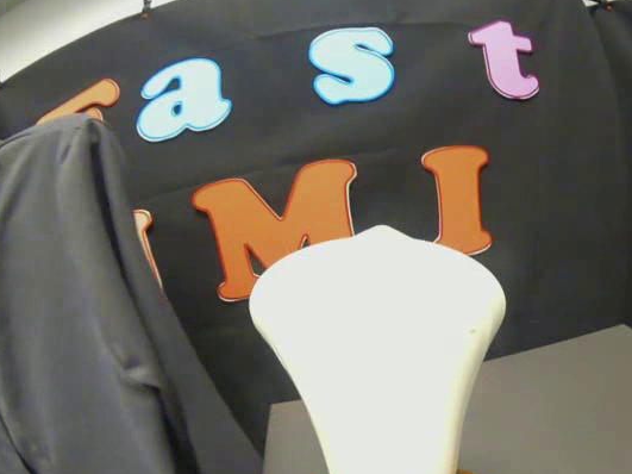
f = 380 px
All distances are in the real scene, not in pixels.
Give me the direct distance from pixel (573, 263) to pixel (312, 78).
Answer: 96.7 cm
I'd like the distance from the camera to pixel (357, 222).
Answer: 95.1 cm
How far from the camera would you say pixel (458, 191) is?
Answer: 95.3 cm
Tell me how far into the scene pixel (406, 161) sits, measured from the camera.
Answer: 93.7 cm
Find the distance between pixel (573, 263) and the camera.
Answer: 98.5 cm
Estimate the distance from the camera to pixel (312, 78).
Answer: 88.5 cm
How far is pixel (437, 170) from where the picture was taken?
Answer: 94.3 cm
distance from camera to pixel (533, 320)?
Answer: 100.9 cm
